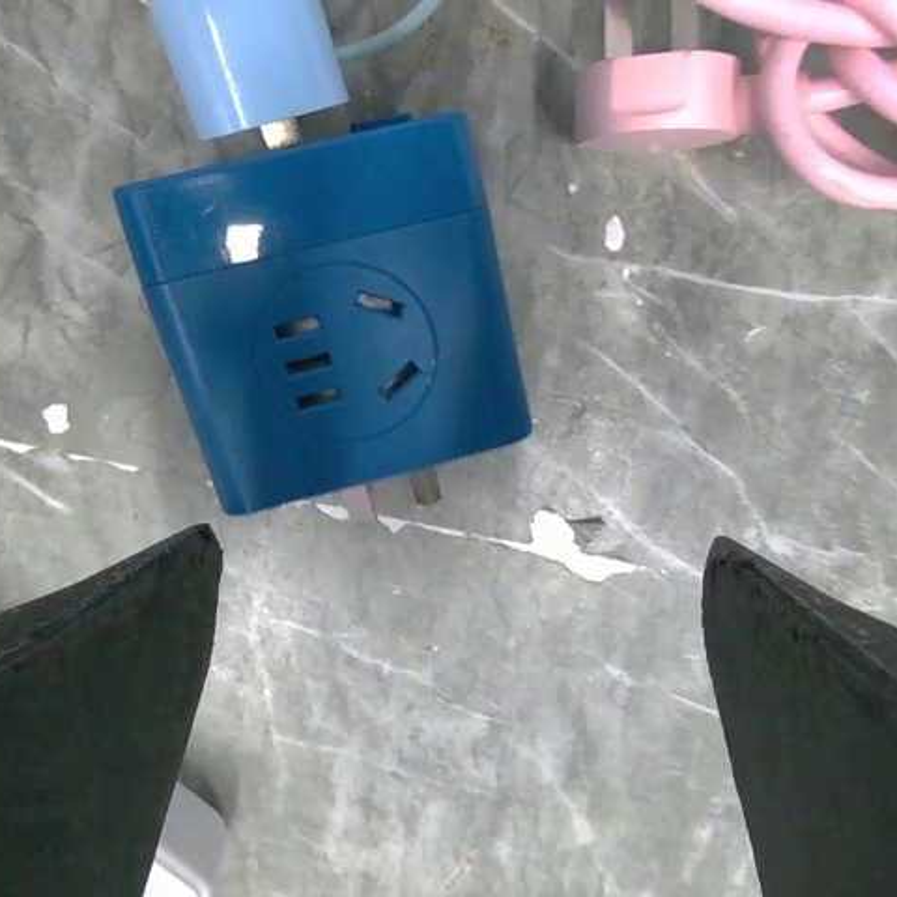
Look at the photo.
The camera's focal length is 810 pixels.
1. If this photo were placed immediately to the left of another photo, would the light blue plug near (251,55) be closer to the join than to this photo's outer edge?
no
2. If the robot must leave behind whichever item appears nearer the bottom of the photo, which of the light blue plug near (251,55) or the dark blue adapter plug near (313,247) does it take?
the light blue plug
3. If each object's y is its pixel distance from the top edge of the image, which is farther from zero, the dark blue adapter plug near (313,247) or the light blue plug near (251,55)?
the dark blue adapter plug
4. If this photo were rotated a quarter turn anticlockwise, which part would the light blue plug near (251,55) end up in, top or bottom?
bottom
